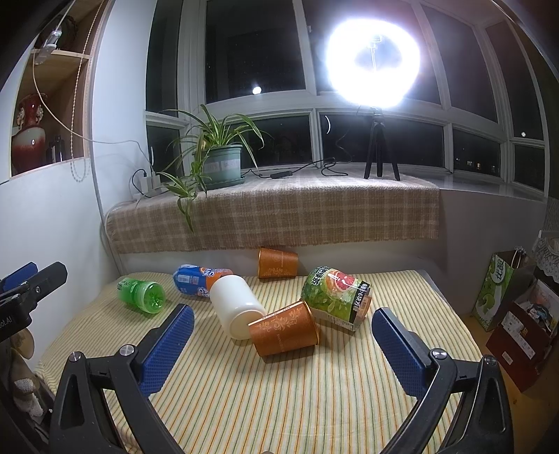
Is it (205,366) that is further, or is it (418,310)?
(418,310)

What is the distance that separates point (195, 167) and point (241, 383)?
1.349ft

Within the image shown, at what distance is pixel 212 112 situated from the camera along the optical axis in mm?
1035

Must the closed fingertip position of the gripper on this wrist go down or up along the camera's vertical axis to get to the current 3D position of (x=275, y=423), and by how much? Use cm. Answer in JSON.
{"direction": "down", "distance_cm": 16.8}

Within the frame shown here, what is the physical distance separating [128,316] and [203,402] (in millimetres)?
276

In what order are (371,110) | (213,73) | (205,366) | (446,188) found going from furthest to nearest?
1. (213,73)
2. (371,110)
3. (446,188)
4. (205,366)

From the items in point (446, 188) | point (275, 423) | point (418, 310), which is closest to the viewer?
point (275, 423)

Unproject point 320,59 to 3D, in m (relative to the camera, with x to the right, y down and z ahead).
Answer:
(0.220, -1.032, 0.873)

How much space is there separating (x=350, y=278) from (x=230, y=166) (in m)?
0.448

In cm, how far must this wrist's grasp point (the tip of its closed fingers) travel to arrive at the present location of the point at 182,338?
6.4

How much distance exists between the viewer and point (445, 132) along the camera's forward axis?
0.943 meters

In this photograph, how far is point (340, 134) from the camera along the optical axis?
3.505 feet

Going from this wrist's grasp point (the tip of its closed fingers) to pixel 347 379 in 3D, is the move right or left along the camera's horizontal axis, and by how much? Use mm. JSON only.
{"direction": "right", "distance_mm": 84}

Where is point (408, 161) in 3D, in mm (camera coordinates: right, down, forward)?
(781, -496, 1081)

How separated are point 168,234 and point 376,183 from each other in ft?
1.707

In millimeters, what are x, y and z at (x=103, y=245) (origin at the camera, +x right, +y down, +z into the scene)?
(-567, 9, 514)

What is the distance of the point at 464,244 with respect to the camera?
0.441m

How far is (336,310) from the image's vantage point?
0.289m

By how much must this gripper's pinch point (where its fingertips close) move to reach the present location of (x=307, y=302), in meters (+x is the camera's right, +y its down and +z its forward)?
(0.038, 0.054, 0.188)

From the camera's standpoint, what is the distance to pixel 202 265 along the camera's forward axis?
0.531 meters

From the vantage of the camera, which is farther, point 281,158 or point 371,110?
point 281,158

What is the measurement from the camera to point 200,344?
302mm

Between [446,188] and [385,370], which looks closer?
[385,370]

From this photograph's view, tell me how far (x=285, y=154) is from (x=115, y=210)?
922 millimetres

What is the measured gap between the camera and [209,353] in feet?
0.932

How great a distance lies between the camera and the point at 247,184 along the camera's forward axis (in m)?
0.555

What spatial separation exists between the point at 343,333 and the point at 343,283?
83 millimetres
